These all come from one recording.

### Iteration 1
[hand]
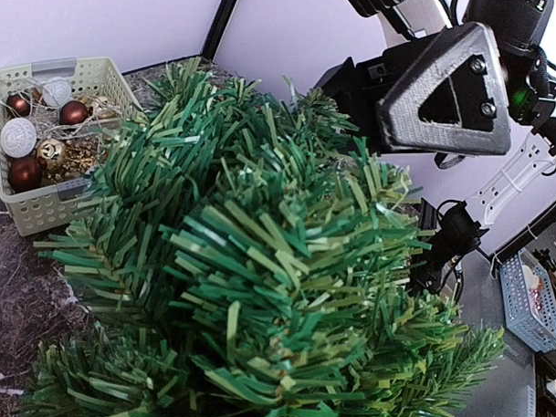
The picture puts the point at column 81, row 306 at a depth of 27.8 cm.
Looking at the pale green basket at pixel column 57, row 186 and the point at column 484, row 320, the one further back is the point at column 484, row 320.

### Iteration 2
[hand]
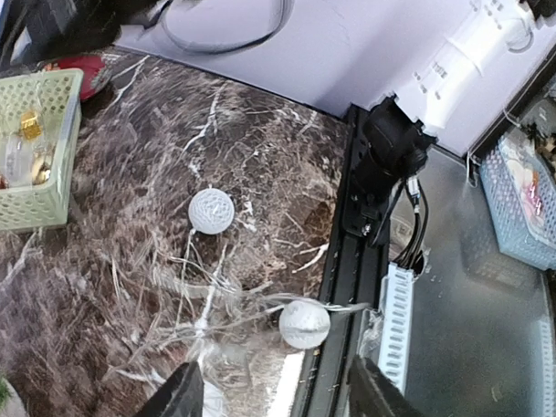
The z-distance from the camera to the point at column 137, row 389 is 23.7 cm.

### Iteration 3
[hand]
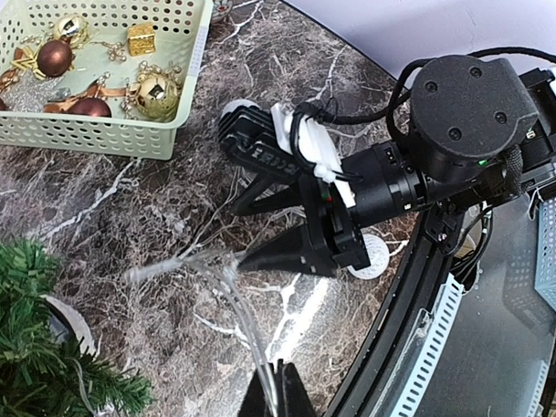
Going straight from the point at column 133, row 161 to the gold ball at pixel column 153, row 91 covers 8.1 cm.

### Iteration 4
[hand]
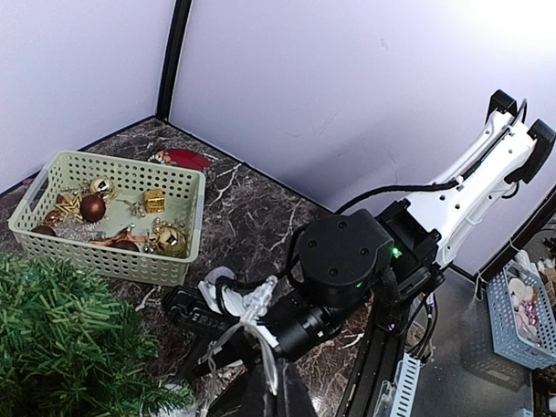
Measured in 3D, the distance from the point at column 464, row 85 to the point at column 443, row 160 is 17.7 cm.

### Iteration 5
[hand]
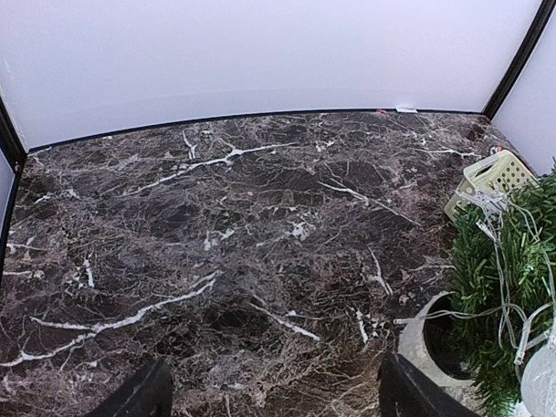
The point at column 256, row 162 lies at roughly 46.4 cm from the camera.

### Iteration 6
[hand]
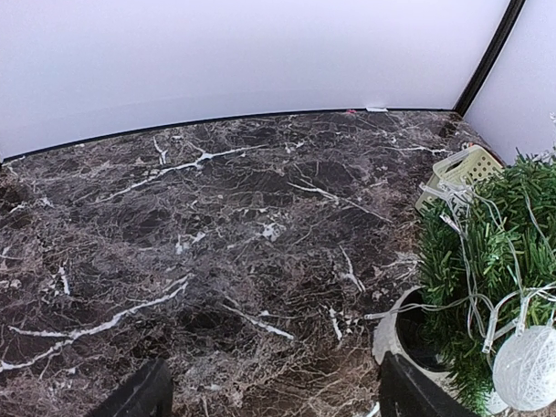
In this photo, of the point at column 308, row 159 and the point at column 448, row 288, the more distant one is the point at column 308, row 159.
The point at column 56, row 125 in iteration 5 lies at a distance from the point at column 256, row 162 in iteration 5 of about 35.7 cm.
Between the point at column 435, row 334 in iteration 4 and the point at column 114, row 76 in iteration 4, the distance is 91.1 cm.
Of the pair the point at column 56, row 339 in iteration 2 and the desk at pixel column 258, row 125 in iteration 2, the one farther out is the desk at pixel column 258, row 125 in iteration 2.
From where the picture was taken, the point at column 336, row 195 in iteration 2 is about 44.0 cm away.
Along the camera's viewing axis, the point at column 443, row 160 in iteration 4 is 62.8 cm out.
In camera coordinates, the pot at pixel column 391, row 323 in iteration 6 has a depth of 28.8 cm.
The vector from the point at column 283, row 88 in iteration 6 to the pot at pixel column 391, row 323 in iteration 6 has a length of 45.7 cm.
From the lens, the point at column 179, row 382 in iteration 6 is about 26.6 cm away.
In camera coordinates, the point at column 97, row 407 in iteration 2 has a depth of 21.4 cm.
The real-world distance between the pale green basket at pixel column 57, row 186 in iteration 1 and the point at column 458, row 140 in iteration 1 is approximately 33.5 cm.
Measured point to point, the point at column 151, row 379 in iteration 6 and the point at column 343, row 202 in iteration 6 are 41.5 cm apart.
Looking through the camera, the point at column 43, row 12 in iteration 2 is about 7.9 cm away.
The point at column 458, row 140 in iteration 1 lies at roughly 11.8 cm from the camera.
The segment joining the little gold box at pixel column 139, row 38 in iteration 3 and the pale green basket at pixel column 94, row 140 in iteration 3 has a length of 15.7 cm.
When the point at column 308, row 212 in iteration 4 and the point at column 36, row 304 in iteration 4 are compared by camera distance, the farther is the point at column 308, row 212 in iteration 4.
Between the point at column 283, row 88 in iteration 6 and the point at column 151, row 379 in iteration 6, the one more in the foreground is the point at column 151, row 379 in iteration 6.
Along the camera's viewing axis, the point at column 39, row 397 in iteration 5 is 21.4 cm out.
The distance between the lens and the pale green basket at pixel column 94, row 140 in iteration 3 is 27.4 cm.
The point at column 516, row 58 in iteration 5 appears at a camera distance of 64.0 cm.
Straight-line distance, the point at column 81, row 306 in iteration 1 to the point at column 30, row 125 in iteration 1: 22.9 cm.
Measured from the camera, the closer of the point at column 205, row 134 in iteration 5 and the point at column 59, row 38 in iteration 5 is the point at column 59, row 38 in iteration 5.
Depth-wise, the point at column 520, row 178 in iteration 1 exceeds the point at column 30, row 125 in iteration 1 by 12.6 cm.
